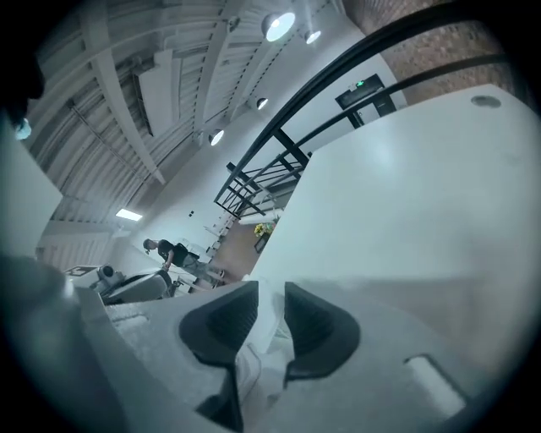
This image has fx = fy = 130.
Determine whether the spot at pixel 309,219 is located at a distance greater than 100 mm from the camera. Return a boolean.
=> True
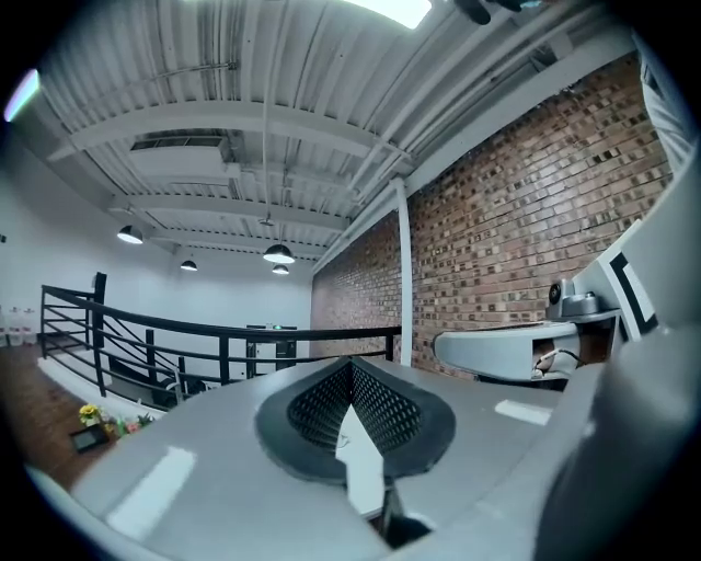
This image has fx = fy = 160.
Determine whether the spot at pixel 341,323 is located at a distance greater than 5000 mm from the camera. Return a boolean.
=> False
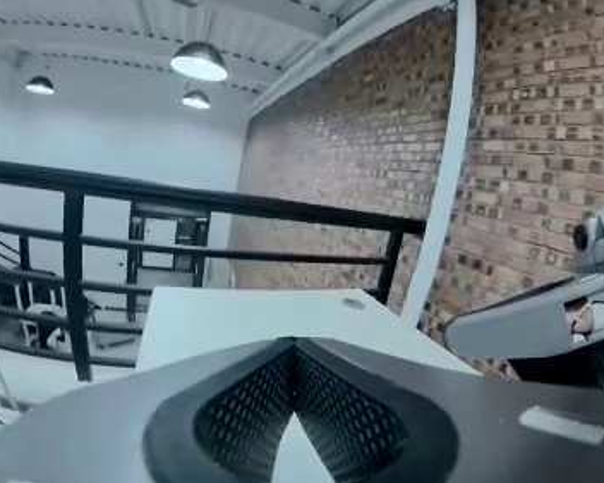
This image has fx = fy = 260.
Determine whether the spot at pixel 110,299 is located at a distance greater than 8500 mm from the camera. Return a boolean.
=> False
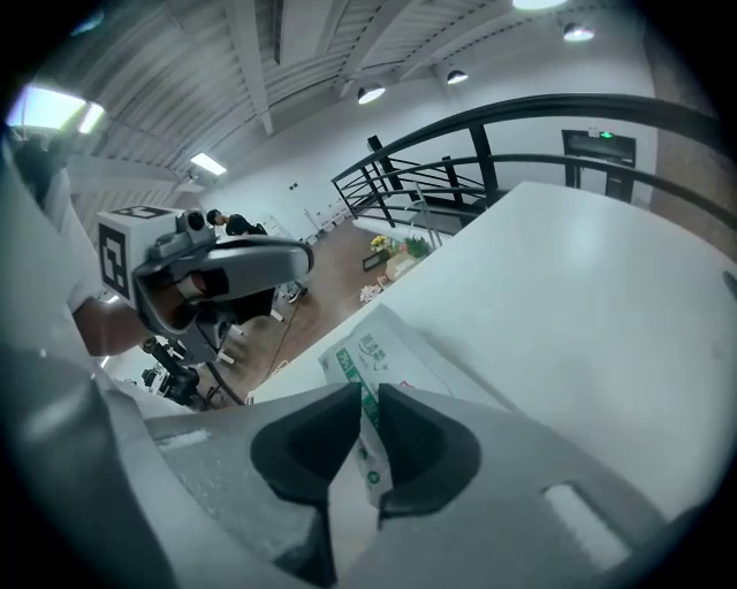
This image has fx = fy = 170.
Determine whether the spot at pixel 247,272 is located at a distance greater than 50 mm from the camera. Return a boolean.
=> True
